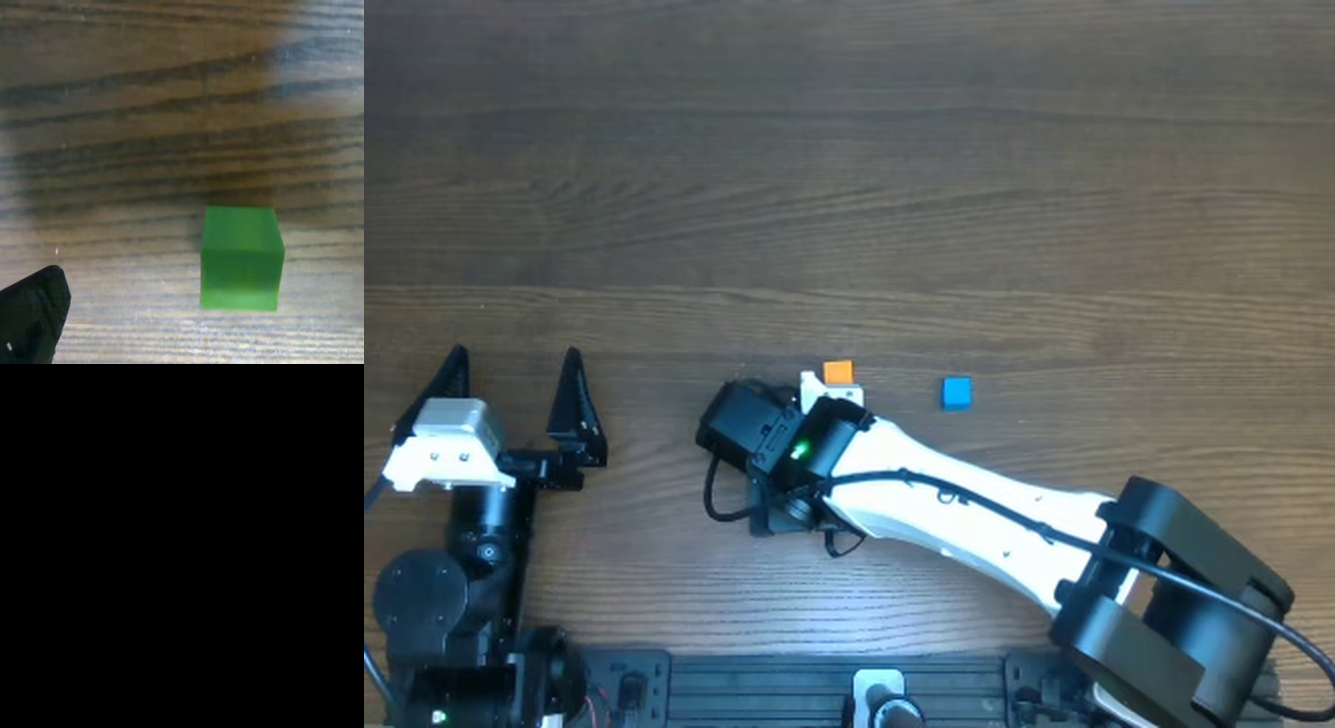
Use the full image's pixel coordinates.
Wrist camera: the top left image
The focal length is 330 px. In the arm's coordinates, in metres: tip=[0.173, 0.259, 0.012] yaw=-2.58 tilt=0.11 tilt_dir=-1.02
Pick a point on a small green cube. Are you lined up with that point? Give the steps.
Small green cube: at (243, 257)
Going straight down, the gripper lands at: (223, 276)
Gap right in the picture: about 0.006 m
Gap up in the picture: about 0.008 m
Picture right, in the arm's axes = (cos(yaw), sin(yaw)) = (cos(-2.58), sin(-2.58)) = (-0.846, -0.533)
Picture up, in the arm's axes = (-sin(yaw), cos(yaw)) = (0.533, -0.846)
Move = gap right * picture right + gap up * picture up = 0.006 * (-0.846, -0.533) + 0.008 * (0.533, -0.846) = (-0.001, -0.010) m
Goal = tip + move = (0.173, 0.259) + (-0.001, -0.010) = (0.172, 0.249) m
Length of the move = sqrt((-0.001)^2 + (-0.010)^2) = 0.010 m
Lined up (within 0.02 m)? 0.010 < 0.02, so yes
